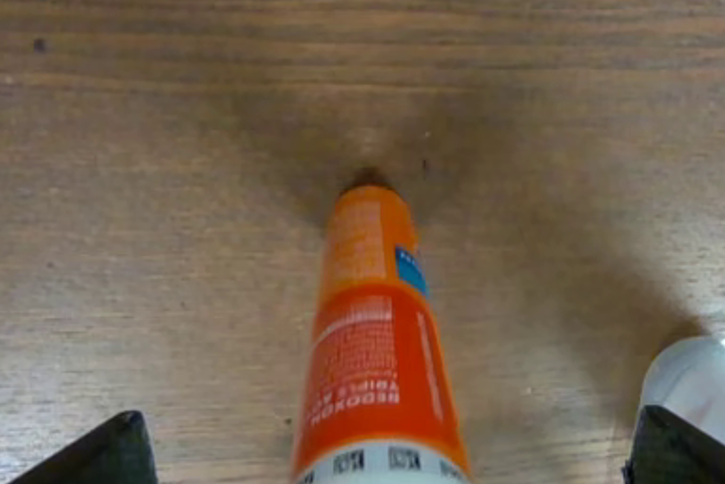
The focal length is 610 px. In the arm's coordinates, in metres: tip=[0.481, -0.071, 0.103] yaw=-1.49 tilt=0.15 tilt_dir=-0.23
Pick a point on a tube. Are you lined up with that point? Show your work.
Tube: at (379, 354)
Going straight down, the gripper lands at: (380, 224)
Gap right in the image ≈ -0.001 m
Gap up in the image ≈ 0.010 m (as if seen from straight overhead; perspective puts the point's pixel below the landing spot)
Image right, in the arm's axes = (cos(yaw), sin(yaw)) = (cos(-1.49), sin(-1.49)) = (0.081, -0.997)
Image up, in the arm's axes = (-sin(yaw), cos(yaw)) = (0.997, 0.081)
Move = gap right * image right + gap up * image up = -0.001 * (0.081, -0.997) + 0.010 * (0.997, 0.081) = (0.010, 0.002) m
New position = tip + move = (0.481, -0.071) + (0.010, 0.002) = (0.491, -0.069) m
Length of the move = sqrt(0.010^2 + 0.002^2) = 0.010 m
Lined up (within 0.02 m)? 0.010 < 0.02, so yes
